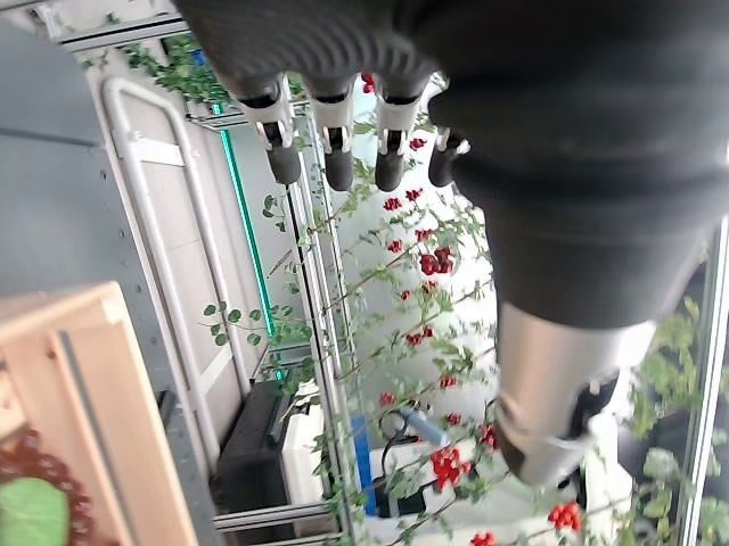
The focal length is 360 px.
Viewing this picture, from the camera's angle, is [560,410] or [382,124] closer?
[560,410]

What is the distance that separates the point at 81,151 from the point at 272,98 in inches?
17.58

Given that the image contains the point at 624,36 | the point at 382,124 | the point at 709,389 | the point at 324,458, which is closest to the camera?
the point at 624,36

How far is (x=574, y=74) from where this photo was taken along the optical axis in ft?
0.14

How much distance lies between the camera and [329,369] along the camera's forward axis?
893mm

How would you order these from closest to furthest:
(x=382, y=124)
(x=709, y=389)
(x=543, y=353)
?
(x=543, y=353), (x=382, y=124), (x=709, y=389)

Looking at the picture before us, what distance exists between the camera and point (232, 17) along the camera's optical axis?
65 millimetres

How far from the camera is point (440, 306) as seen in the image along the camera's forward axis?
852mm

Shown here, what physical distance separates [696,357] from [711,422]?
13.3 cm

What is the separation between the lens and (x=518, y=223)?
5.6cm

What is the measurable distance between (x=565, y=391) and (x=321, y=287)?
2.744 feet

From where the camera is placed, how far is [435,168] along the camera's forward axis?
16.7 cm

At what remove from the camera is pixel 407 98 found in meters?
0.13

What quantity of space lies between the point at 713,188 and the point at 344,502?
0.97 m

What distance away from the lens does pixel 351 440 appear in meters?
0.90

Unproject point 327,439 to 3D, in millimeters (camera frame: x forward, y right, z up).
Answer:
(889, -113, -365)

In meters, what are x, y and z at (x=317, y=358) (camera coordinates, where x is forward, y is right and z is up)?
(0.885, -0.138, -0.163)

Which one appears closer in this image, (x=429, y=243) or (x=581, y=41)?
(x=581, y=41)

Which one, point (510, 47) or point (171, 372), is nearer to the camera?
point (510, 47)

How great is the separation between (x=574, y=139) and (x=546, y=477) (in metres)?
0.07

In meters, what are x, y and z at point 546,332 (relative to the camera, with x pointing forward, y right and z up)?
(0.062, 0.030, -0.007)

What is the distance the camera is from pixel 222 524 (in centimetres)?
94.4

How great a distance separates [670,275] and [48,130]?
524 mm
